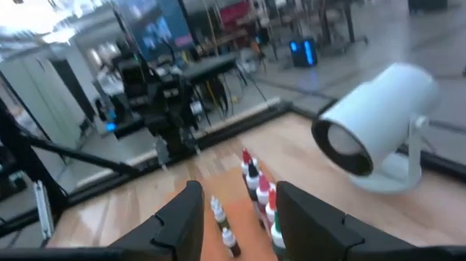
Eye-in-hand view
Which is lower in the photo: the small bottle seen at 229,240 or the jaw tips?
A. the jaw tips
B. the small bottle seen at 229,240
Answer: B
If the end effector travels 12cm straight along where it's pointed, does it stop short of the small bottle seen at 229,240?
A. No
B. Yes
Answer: B
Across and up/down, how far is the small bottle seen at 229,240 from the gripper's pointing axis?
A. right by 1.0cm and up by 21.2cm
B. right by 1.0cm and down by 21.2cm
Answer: B
